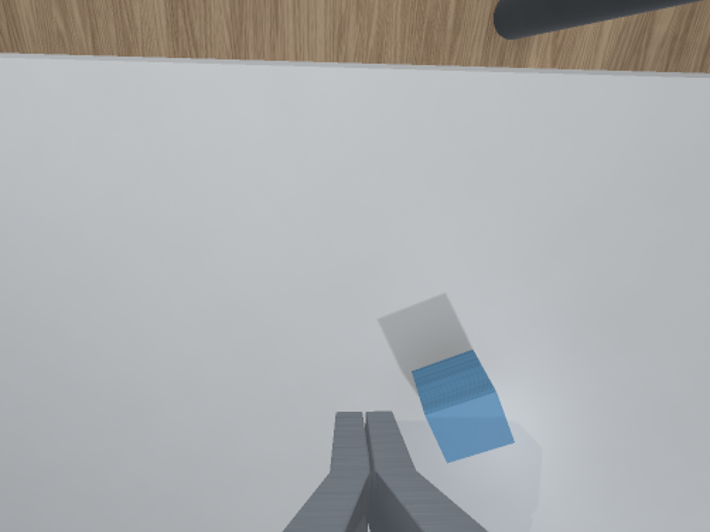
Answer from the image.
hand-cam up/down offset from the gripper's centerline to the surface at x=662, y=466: Down 16 centimetres
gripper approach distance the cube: 10 centimetres
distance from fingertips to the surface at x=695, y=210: 23 centimetres
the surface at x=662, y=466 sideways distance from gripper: Right 23 centimetres
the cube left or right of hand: Right
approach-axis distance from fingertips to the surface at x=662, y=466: 13 centimetres
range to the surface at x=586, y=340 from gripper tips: 21 centimetres
